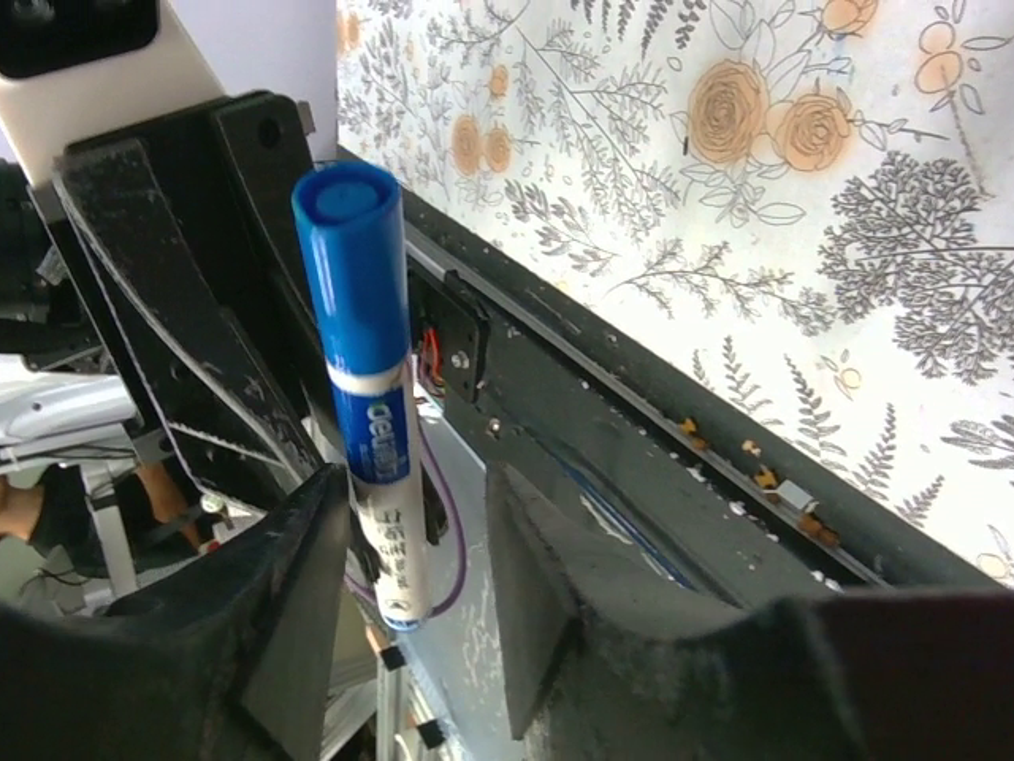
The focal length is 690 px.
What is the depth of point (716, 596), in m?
0.331
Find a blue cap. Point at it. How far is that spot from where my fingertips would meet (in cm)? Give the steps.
Where the fingertips would meet: at (416, 473), depth ≈ 14.9 cm
Blue cap: at (346, 197), depth ≈ 9.6 cm
Forward = object depth − fingertip depth = 9.6 − 14.9 = -5.3 cm
Right of the fingertips ≈ -1.0 cm
Down from the fingertips ≈ -4.5 cm
Straight-line distance = √(forward² + right² + down²) = √((-5.3)² + (-1.0)² + (-4.5)²) = 7.0 cm
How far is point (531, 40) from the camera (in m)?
0.379
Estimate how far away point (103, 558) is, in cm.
88.7
